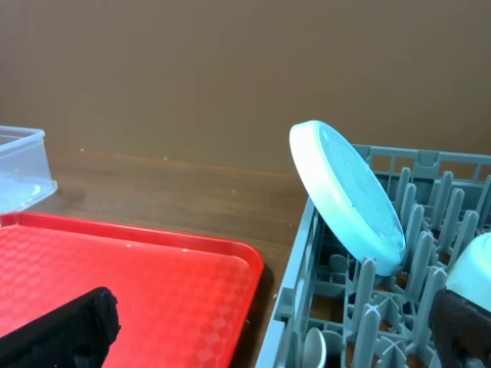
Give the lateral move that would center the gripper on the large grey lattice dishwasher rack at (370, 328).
right: 6 cm
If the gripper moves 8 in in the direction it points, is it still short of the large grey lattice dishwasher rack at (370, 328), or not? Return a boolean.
false
